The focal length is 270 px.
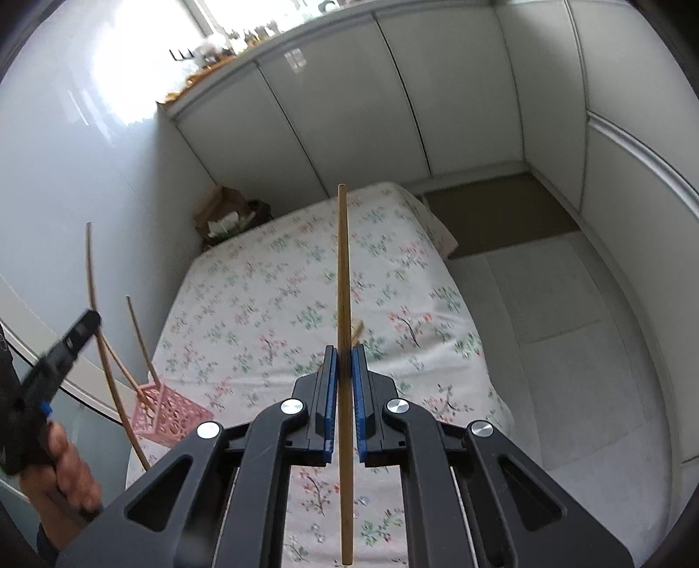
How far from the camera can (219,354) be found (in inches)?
16.11

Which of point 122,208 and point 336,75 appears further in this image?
point 336,75

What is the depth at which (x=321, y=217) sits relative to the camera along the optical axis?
53.6cm

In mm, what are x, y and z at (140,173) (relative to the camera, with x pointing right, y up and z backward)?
(-640, 364, -605)

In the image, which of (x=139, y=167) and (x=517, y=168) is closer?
(x=139, y=167)

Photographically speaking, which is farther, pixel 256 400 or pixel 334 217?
pixel 334 217

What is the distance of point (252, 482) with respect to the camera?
48 millimetres

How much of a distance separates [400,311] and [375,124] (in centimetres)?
72.7

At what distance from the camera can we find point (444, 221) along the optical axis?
2.845ft

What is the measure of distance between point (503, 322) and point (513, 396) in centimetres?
18.6

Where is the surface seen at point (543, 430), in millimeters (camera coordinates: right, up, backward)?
(401, -285, -377)

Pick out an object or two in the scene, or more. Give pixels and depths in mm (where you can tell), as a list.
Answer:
- cardboard box [224, 209]
- pink lattice basket [164, 413]: 252 mm
- brown mat [502, 214]: 777 mm
- table chopstick [358, 327]

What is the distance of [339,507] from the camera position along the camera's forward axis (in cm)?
20.1

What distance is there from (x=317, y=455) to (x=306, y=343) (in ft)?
0.979

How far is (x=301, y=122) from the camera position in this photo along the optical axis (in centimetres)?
77.6

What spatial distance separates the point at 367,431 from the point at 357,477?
208mm

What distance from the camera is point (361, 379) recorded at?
3.66 inches

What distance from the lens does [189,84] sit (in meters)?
0.625
